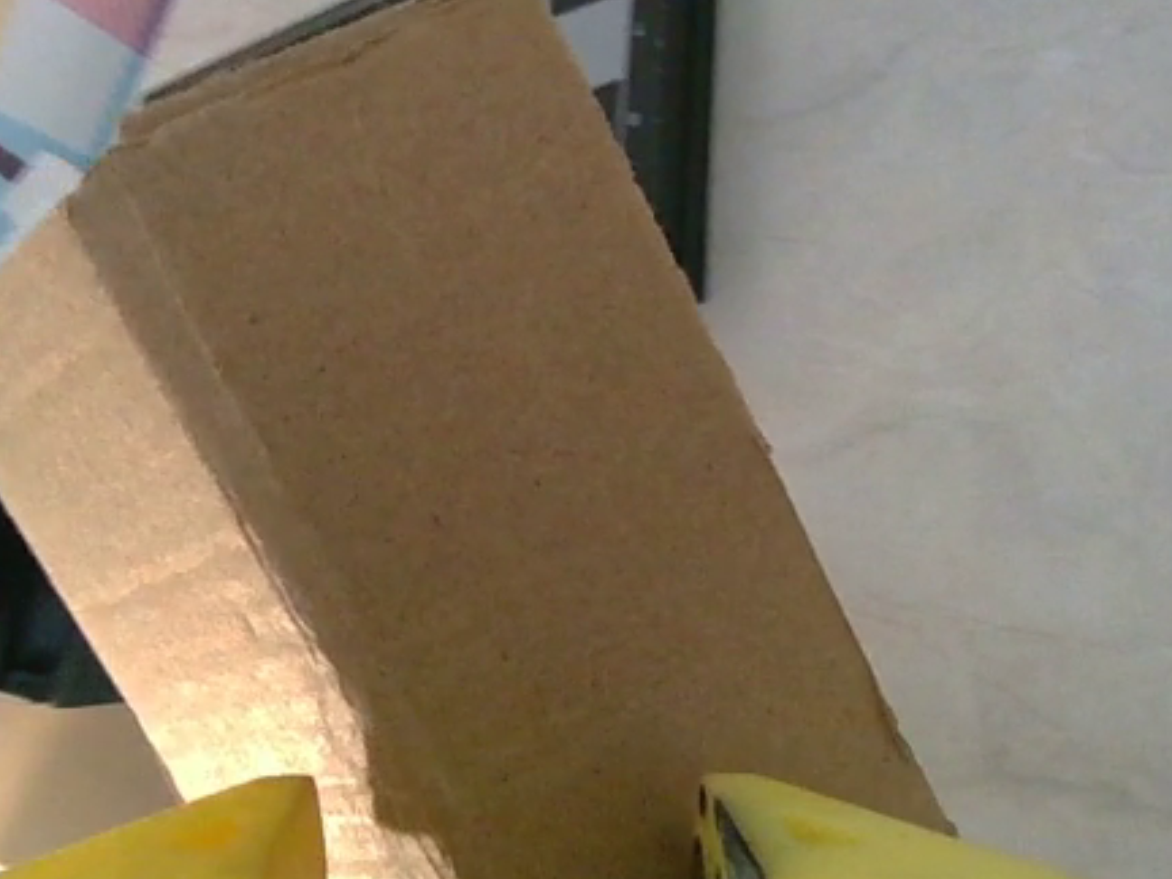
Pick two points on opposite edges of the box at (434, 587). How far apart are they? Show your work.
Physical span ≈ 7.7 cm
Opposite edges: (147, 731), (756, 427)
Apparent span = √((756 − 147)² + (731 − 427)²) = 681 px
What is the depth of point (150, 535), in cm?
10.1
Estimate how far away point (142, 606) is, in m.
0.111
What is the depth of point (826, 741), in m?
0.106
